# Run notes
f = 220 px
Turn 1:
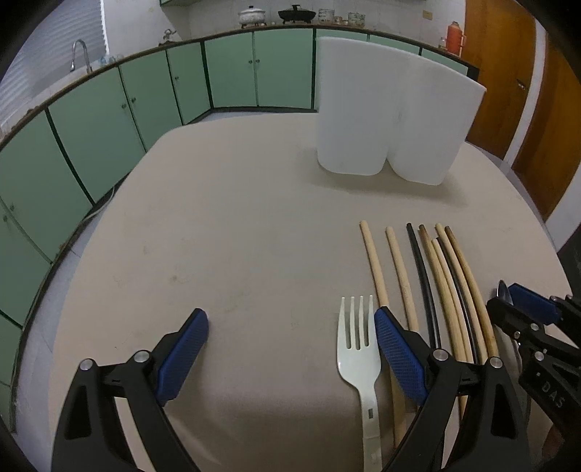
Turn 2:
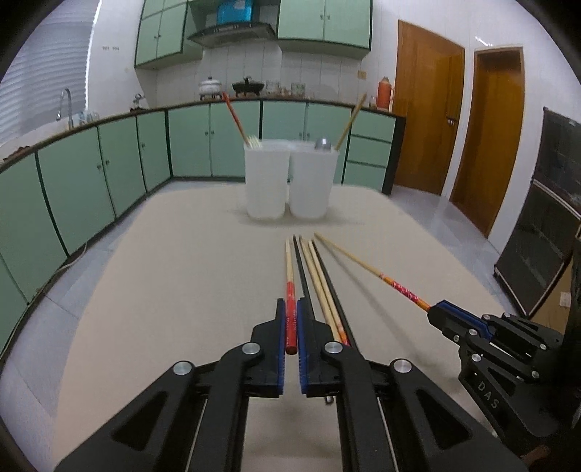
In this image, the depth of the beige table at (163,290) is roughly 227mm.
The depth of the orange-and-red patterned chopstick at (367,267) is 273mm.
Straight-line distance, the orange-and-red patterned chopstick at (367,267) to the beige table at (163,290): 252mm.
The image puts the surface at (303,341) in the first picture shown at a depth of 110mm.
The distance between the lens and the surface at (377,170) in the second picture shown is 1751mm.
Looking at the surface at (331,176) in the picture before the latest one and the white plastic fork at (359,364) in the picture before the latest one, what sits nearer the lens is the white plastic fork at (359,364) in the picture before the latest one.
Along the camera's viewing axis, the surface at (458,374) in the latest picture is 152mm out.
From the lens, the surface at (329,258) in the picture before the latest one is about 142mm away.
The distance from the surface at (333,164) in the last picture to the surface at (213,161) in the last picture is 1827mm.
